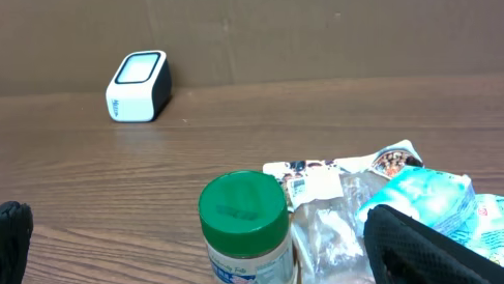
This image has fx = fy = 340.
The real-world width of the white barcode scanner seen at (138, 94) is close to 0.114 metres.
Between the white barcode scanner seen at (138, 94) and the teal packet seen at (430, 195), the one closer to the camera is the teal packet.
